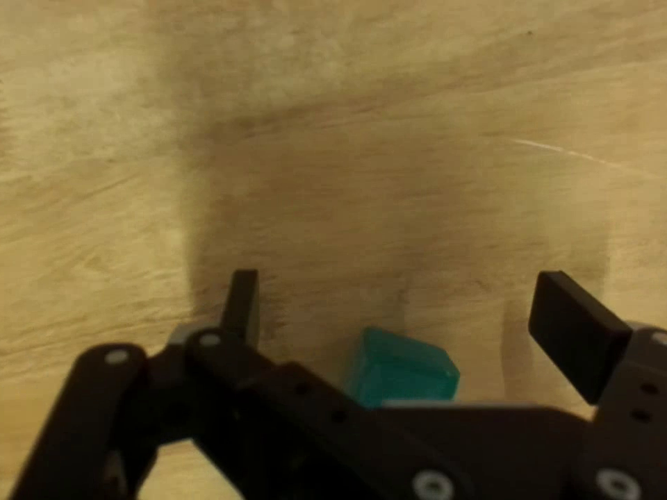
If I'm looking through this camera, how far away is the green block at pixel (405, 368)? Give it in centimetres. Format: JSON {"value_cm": 18.4}
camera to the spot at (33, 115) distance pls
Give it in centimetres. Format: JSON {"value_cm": 18.2}
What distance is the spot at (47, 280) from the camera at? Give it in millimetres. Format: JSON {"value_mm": 193}
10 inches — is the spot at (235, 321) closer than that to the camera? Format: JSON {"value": true}
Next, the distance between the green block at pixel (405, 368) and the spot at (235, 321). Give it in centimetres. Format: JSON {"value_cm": 8.2}
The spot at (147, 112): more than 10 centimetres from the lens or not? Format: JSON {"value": true}
